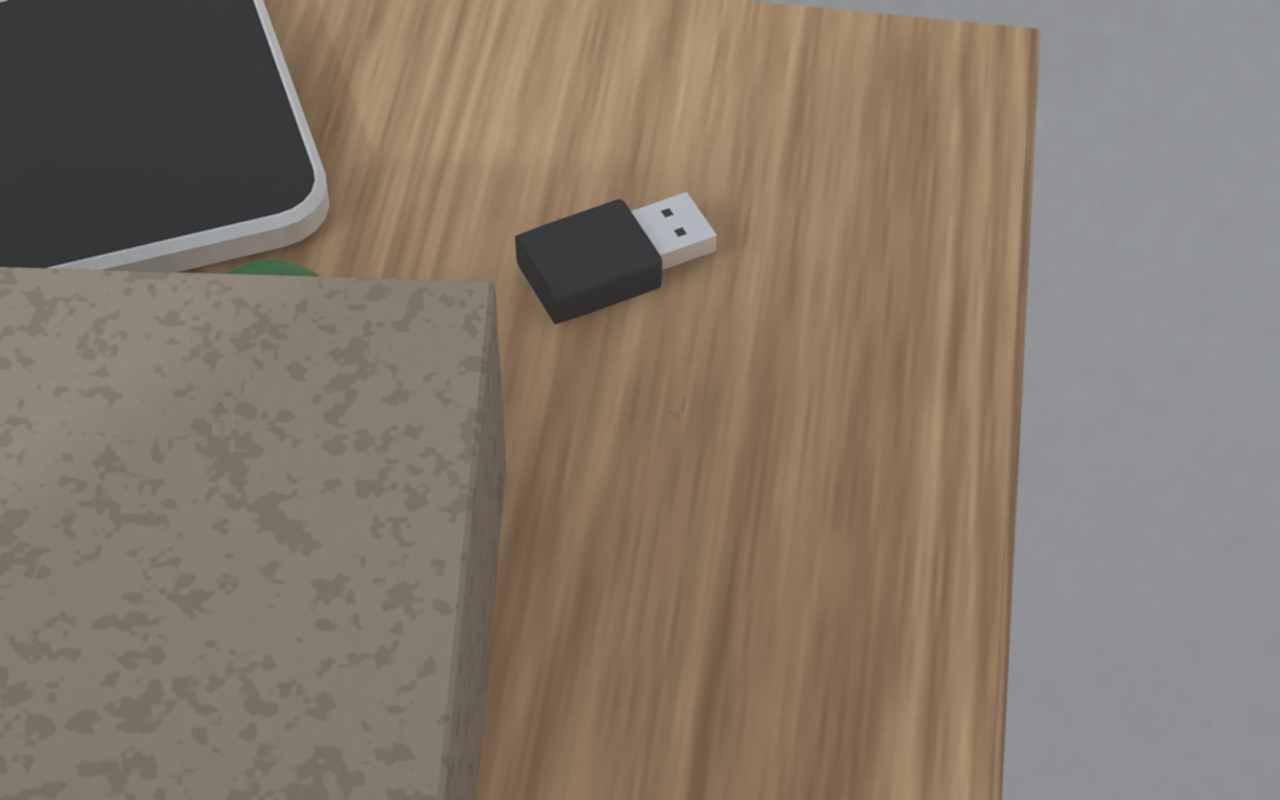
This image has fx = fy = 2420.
Measured from the camera, the closer of the USB stick at (610, 253) and the surface at (1108, 321) is the USB stick at (610, 253).
Of the two, the surface at (151, 673) and the surface at (313, 165), the farther is the surface at (313, 165).
The surface at (496, 382) lies at roughly 0.379 meters from the camera.
The estimated depth of the surface at (8, 397) from the camera is 0.355 meters.
